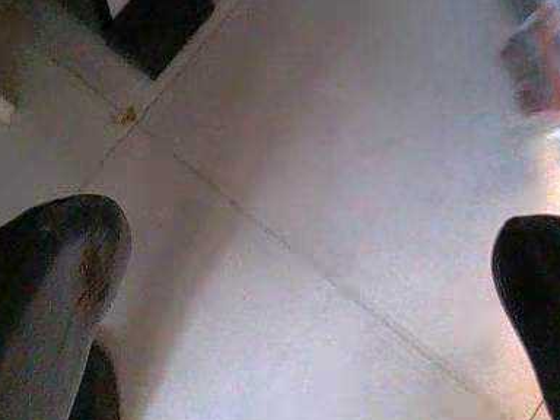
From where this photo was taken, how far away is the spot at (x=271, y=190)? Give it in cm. 64.9 cm or so.
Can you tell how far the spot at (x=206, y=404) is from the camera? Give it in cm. 63.1 cm from the camera.
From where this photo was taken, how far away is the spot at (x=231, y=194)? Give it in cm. 64.1 cm from the camera.
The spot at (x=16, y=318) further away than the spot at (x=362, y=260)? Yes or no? no
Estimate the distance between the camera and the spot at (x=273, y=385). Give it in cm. Roughly 64.5 cm.
